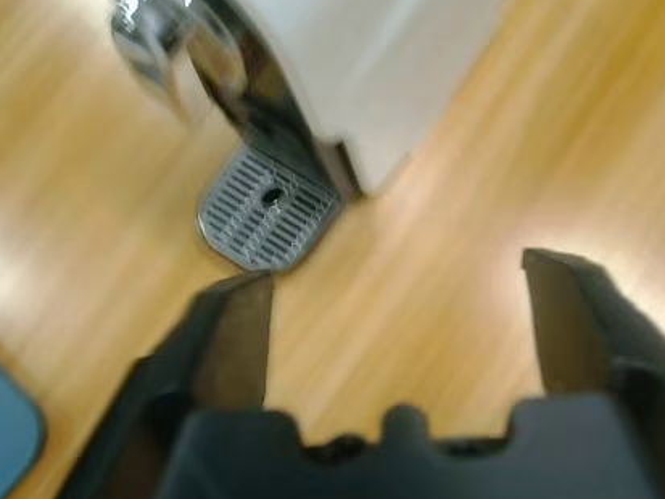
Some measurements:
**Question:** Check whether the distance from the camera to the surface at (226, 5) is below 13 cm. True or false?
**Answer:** False.

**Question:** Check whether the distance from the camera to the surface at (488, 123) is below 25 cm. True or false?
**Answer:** False.

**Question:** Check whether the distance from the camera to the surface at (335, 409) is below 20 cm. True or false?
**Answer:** False.

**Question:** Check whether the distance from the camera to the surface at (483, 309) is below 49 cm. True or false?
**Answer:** True.

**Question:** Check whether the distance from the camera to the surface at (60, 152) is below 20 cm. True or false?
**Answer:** False.

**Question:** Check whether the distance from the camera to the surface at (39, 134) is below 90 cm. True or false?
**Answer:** True.

